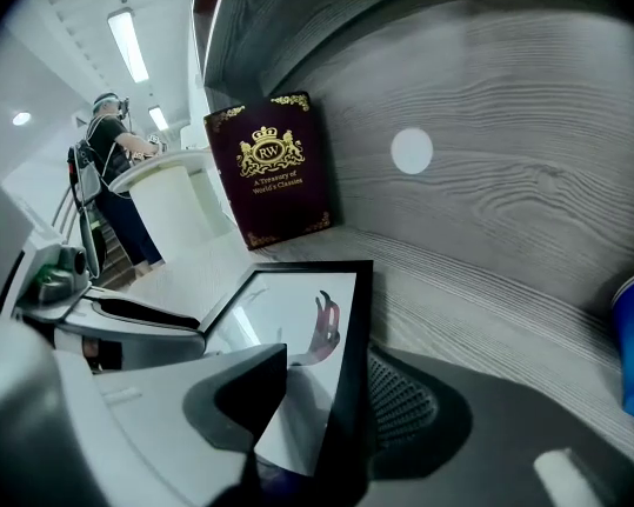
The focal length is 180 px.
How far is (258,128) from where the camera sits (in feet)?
0.73

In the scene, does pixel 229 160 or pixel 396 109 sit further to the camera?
pixel 229 160

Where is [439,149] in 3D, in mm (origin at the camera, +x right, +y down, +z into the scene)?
(113, -99, 134)

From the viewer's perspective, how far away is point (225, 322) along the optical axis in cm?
13.4

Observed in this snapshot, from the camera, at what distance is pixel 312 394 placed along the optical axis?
0.08m

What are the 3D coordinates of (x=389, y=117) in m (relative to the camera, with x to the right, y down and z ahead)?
(0.076, -0.149, 0.157)

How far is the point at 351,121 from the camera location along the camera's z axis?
0.660 ft

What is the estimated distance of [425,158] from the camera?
0.15 m

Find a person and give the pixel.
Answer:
(111, 142)

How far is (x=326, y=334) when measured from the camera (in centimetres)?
11.8

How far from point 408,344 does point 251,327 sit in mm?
116

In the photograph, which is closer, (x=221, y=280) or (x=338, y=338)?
(x=338, y=338)

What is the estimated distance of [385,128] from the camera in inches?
6.66

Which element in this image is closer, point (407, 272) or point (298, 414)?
point (298, 414)

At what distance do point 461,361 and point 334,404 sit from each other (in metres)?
0.08

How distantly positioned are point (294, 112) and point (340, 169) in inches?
4.29

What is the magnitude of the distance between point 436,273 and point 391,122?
167mm

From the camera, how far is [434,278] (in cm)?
15.0
